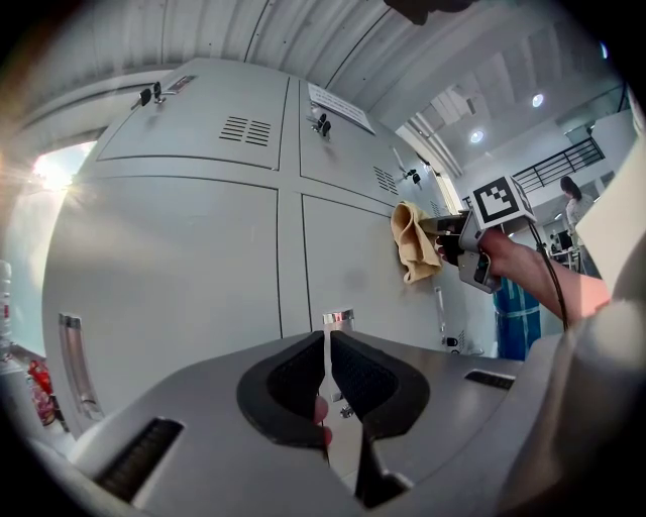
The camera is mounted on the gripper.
more distant of the spot at pixel column 262, row 355 / the spot at pixel column 249, row 156 ... The spot at pixel column 249, row 156
the spot at pixel column 275, row 131 distance to camera ... 19.0 centimeters
distance from camera to the spot at pixel column 273, row 275 ... 14.4 centimeters
spatial distance the spot at pixel column 362, row 140 to the spot at pixel column 388, row 261 ... 30.8 centimeters
sensor-to-spot at pixel column 362, row 140 distance ... 31.8 centimeters
